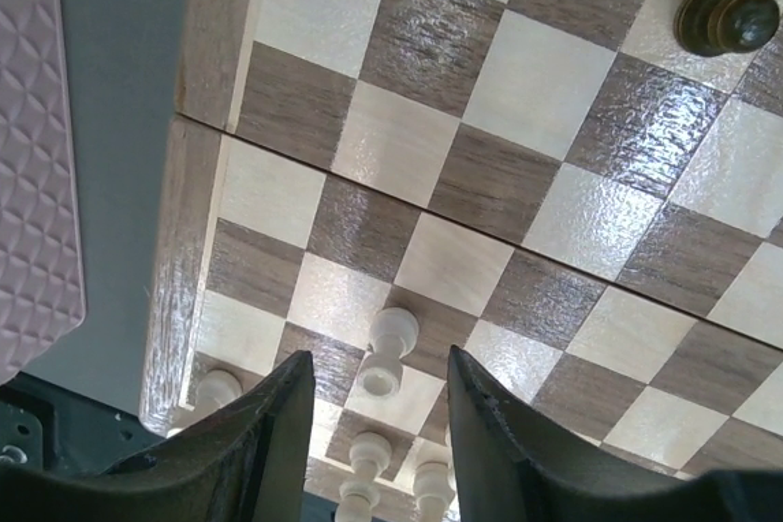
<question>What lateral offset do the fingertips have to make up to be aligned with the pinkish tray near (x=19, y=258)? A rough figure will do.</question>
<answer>left 13 cm</answer>
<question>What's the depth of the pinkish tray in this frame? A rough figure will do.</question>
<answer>approx. 19 cm</answer>
